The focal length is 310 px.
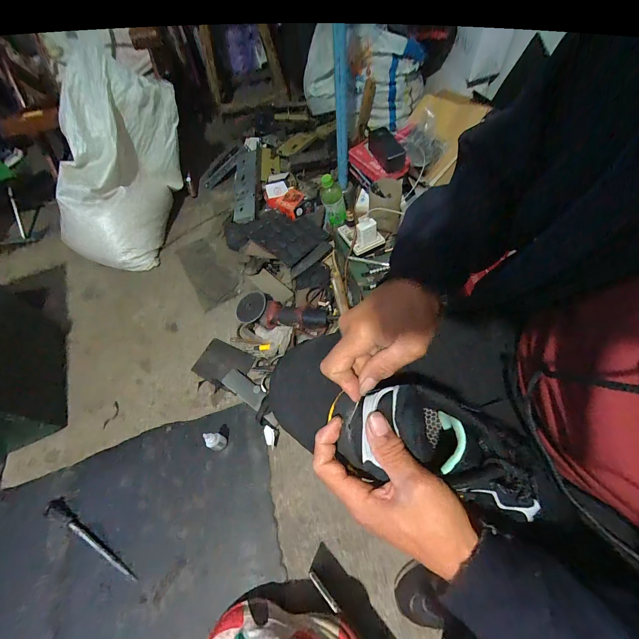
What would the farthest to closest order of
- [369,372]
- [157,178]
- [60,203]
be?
[157,178]
[60,203]
[369,372]

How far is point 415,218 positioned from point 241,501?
64.5 cm

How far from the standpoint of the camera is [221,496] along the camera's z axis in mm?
649

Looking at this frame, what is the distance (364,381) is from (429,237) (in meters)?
0.192

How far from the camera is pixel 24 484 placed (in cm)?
68.3

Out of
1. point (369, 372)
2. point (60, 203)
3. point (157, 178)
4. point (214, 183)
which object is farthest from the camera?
point (214, 183)

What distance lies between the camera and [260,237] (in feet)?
3.047

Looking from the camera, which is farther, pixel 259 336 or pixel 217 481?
pixel 259 336

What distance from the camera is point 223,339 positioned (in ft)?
2.813

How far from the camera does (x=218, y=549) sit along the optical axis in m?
0.598

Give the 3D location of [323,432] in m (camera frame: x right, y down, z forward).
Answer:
(0.004, 0.101, 0.273)

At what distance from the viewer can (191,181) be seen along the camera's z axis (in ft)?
3.324

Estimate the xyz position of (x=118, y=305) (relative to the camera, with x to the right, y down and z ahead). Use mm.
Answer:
(-597, -43, 908)

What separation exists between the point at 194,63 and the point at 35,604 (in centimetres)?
141.8

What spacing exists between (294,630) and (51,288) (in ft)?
3.464

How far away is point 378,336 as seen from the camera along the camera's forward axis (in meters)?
0.260

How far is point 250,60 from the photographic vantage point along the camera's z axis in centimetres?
81.1

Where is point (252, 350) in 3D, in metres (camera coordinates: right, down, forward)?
(-0.182, 0.085, 0.834)

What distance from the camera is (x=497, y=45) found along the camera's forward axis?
66.4cm

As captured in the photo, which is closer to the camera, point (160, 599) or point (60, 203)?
point (160, 599)

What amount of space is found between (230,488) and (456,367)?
552 millimetres

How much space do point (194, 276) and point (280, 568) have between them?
77.3 cm
